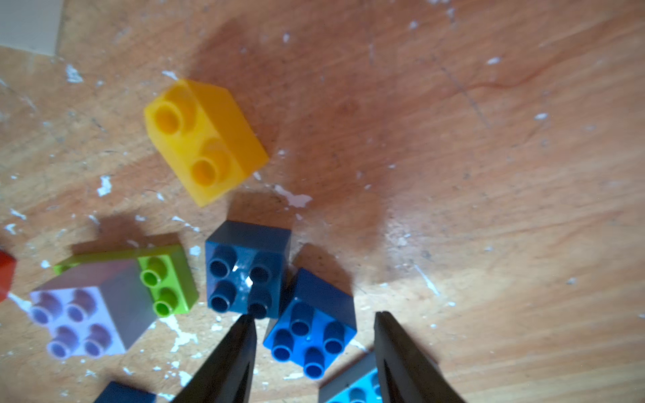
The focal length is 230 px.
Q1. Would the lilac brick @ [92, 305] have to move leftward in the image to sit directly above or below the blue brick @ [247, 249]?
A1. no

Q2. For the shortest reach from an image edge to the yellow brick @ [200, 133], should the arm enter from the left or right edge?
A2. left

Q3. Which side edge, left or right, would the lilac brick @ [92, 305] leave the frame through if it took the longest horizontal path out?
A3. right

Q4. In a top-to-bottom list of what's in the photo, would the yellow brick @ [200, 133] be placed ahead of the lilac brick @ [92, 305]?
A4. yes

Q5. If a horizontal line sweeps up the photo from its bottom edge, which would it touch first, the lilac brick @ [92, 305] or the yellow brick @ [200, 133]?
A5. the lilac brick

